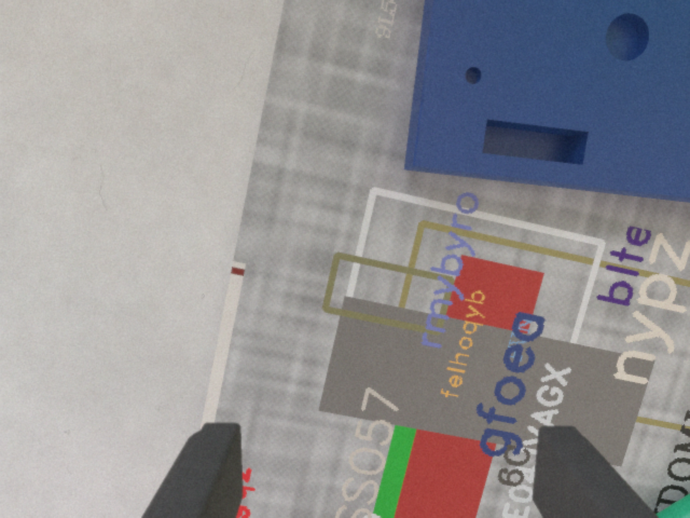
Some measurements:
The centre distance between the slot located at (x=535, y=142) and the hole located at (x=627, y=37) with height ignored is 4.0 cm.
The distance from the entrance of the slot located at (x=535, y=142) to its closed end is 1.0 cm.
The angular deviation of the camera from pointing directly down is 9°.
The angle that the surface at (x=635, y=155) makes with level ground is 0°.
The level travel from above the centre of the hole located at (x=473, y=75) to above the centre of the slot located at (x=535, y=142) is 2.7 cm.
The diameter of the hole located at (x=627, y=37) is 1.3 cm.
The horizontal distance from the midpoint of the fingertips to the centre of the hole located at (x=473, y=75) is 9.7 cm.
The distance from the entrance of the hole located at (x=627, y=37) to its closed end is 0.5 cm.
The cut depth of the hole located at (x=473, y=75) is 0.4 cm.
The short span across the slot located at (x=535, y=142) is 1.0 cm.
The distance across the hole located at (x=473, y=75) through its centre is 0.5 cm.
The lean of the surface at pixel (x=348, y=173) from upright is 90°.
